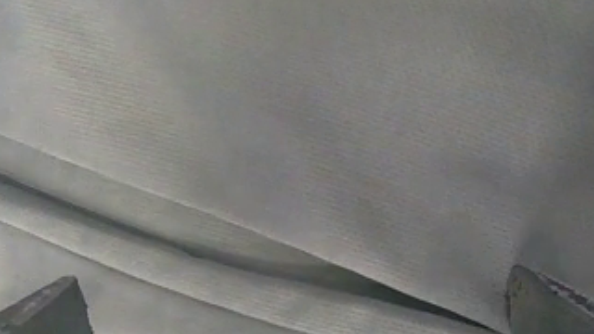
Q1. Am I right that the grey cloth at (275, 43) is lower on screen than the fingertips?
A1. No.

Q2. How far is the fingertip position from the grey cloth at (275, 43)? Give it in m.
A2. ~0.057 m.

